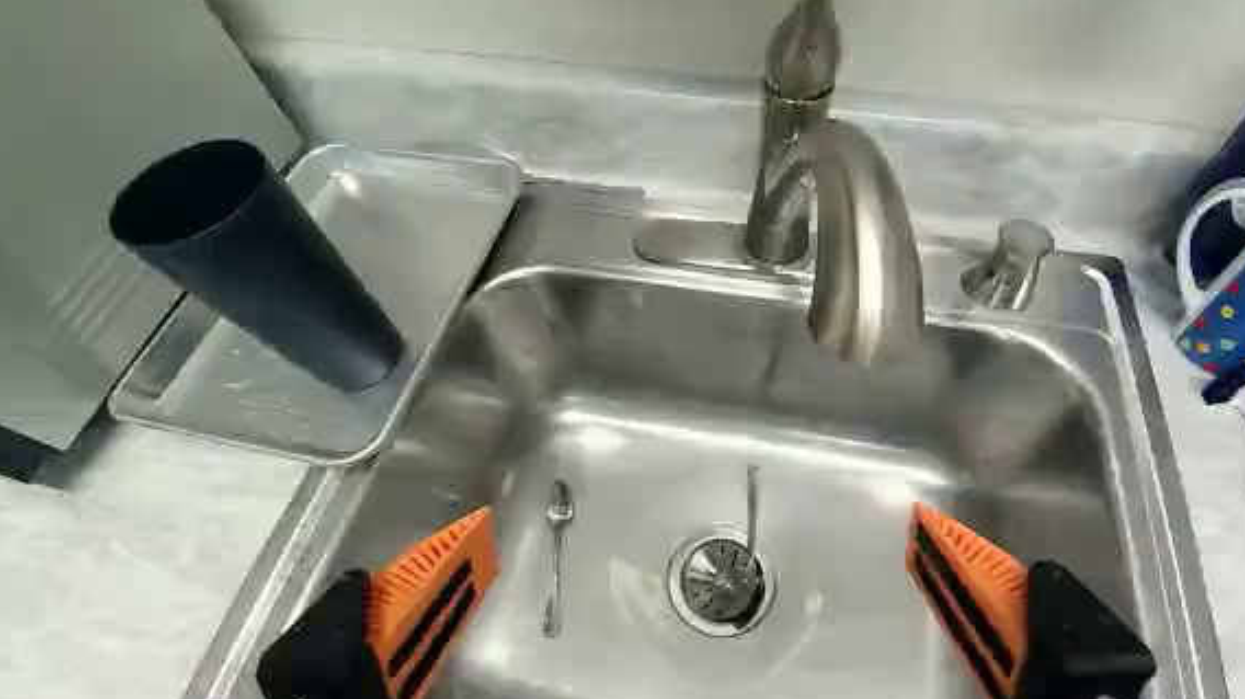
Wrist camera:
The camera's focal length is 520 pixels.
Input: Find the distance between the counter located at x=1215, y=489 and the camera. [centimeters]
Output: Estimated at 36.9 cm.
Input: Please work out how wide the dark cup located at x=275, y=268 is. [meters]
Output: Close to 0.084 m.
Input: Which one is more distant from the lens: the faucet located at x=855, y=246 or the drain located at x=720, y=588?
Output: The drain, it's more distant.
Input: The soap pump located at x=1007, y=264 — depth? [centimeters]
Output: Depth: 41.9 cm.
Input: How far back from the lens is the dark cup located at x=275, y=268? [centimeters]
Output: 30.8 cm.
